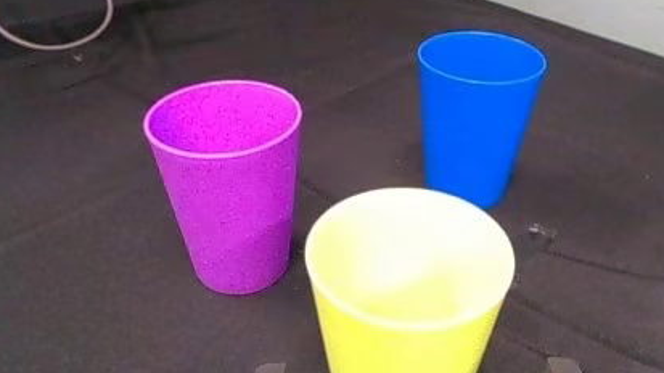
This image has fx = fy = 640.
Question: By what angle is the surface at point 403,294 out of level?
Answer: 73°

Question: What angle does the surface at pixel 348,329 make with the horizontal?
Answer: 82°

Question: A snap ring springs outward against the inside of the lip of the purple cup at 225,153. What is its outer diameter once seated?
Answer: 2.4 inches

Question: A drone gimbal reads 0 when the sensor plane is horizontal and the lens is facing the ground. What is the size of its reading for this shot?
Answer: 55°

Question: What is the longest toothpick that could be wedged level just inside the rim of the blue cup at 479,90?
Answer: 2.4 inches

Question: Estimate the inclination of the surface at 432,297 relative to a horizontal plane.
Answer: 79°

